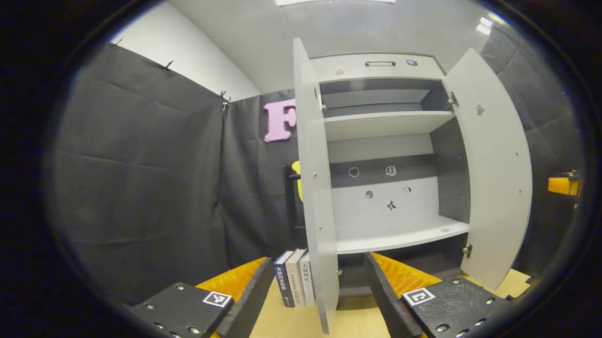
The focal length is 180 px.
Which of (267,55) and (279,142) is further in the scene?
(267,55)

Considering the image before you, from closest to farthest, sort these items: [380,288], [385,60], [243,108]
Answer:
[380,288] → [385,60] → [243,108]

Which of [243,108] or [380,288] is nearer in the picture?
[380,288]

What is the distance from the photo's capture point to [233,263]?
3.240ft

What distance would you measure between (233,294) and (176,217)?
3.042 feet

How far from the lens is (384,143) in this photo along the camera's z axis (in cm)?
70.9

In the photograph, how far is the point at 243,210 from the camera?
103.4 centimetres

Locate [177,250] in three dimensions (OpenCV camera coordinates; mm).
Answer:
(-663, 474, 668)

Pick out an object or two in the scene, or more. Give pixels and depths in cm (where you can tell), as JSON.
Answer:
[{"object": "shelves", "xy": [401, 237], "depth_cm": 52.2}, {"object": "grey double-door shoe cabinet", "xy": [383, 130], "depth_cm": 62.5}, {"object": "wooden floor", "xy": [295, 334]}]

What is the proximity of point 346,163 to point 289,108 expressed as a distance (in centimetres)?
61.9

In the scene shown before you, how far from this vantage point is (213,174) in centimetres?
105.6

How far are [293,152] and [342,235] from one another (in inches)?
23.88

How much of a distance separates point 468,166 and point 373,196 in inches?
16.89

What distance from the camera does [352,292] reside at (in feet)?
1.40

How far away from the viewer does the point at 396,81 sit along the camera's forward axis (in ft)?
1.60

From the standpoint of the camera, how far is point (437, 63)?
0.41m

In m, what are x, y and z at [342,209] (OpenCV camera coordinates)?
(0.182, 0.208, 0.758)

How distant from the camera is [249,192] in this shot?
3.445 ft
